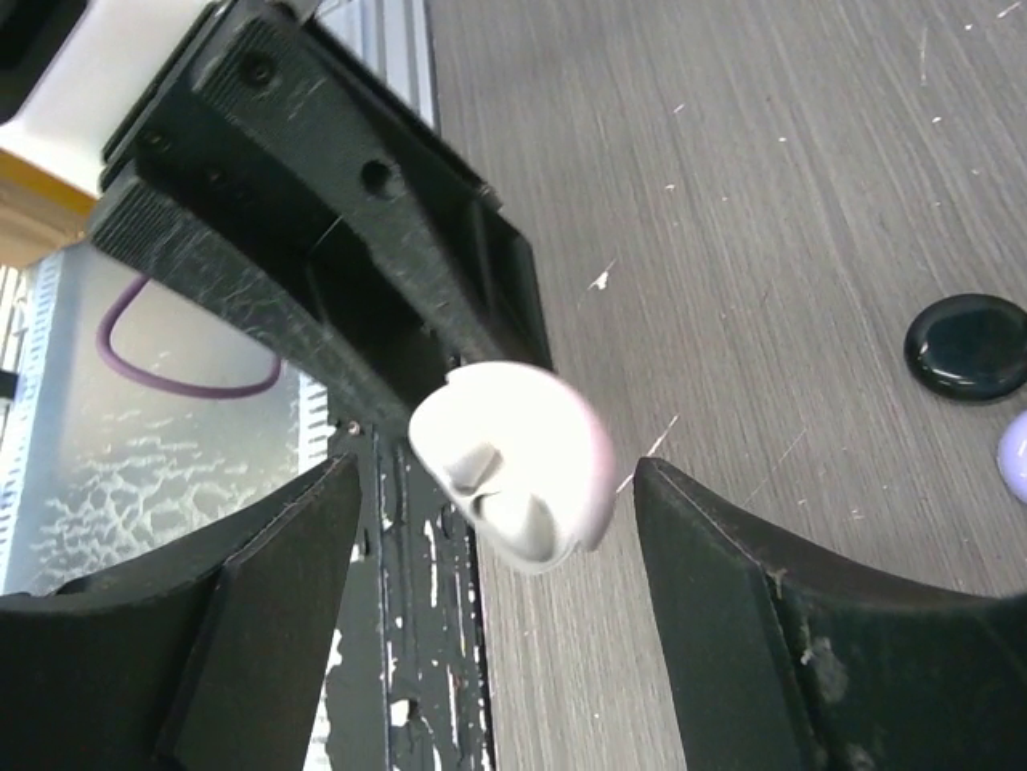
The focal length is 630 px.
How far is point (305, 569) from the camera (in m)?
0.110
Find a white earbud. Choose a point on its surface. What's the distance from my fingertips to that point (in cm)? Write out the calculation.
Where the fingertips would meet: at (495, 468), depth ~ 14.9 cm
White earbud: at (511, 442), depth ~ 12.7 cm
Ahead = object depth - fingertip depth = 12.7 - 14.9 = -2.2 cm
Right of the fingertips ~ 0.3 cm
Down from the fingertips ~ -0.8 cm
Total distance = sqrt(ahead**2 + right**2 + down**2) = sqrt((-2.2)**2 + 0.3**2 + (-0.8)**2) = 2.4 cm
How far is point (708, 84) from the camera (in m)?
0.383
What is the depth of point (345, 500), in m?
0.138
